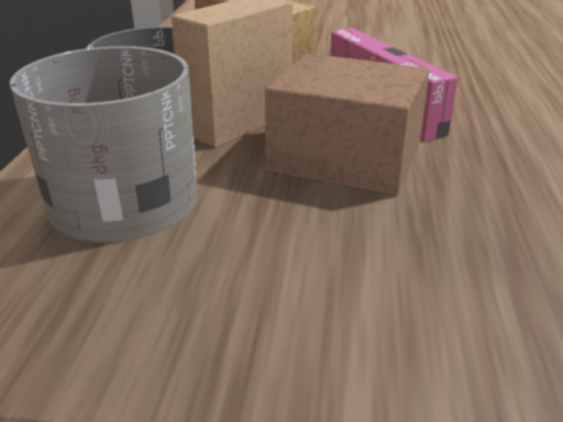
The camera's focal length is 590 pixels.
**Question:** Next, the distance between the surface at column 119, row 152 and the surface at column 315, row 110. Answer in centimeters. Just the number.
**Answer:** 9.9

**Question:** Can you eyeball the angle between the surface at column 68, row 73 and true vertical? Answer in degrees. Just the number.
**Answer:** 1

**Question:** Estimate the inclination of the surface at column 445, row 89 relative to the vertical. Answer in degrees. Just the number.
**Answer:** 0

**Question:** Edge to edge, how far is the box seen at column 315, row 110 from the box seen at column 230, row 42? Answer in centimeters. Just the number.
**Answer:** 2.0

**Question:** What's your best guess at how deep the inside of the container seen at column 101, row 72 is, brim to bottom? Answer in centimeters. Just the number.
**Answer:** 6.3

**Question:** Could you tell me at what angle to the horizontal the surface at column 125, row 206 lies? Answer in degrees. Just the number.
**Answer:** 89

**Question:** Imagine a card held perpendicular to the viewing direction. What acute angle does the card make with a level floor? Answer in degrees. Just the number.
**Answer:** 57

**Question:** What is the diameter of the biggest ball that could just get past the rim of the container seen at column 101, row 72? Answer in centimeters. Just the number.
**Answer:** 7.1

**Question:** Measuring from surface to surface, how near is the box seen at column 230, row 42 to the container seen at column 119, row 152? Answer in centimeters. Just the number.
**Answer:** 3.2

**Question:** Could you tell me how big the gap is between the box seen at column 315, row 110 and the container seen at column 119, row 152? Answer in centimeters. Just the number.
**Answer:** 3.9

